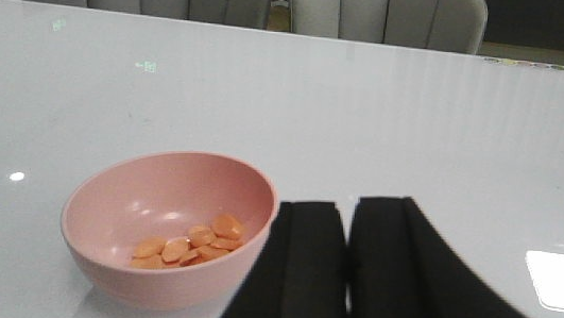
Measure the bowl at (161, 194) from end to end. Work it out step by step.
Real size ≈ 13.2 cm
Endpoints: (73, 257), (278, 199)
Size in the image = sqrt((278 - 73)^2 + (257 - 199)^2) = 213 px
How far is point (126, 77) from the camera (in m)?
0.678
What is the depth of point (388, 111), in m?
0.659
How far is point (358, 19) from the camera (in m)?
1.333
